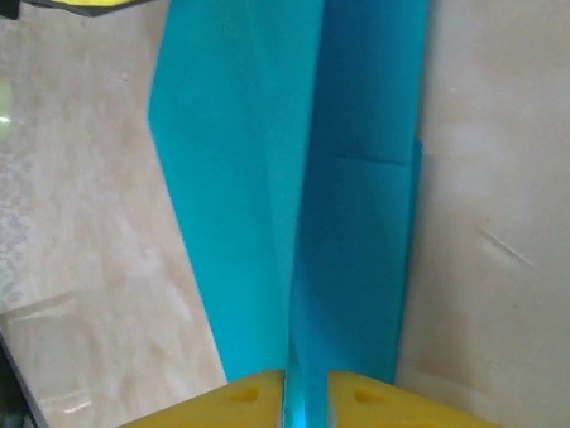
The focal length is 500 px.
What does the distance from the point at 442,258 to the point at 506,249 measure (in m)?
0.012

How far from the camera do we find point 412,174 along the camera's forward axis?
0.292ft

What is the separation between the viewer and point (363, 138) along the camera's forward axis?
0.314ft

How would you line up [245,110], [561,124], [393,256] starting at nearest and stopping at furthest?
1. [561,124]
2. [393,256]
3. [245,110]

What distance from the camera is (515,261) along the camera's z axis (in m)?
0.076

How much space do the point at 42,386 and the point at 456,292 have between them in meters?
0.250

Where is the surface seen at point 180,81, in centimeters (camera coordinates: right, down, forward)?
(-3.2, -4.0, 15.2)

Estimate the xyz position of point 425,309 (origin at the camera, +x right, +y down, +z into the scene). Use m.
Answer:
(0.025, 0.017, 0.088)

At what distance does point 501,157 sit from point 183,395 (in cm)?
11.9

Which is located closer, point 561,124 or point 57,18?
point 561,124

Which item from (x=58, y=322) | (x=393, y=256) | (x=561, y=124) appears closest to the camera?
(x=561, y=124)

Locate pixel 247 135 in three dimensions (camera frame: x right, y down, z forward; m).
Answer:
(-0.010, -0.020, 0.127)

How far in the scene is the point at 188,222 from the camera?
149mm

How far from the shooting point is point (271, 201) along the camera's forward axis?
11.6 cm

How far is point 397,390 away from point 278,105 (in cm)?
6.7

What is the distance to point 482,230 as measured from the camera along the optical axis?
8.0 cm

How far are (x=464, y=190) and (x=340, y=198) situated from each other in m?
0.025

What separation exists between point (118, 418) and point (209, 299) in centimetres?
8.3

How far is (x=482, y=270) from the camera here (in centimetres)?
8.0

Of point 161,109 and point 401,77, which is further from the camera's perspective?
point 161,109

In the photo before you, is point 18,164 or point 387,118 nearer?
point 387,118

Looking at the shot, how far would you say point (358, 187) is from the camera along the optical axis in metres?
0.096

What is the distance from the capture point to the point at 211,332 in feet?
0.457
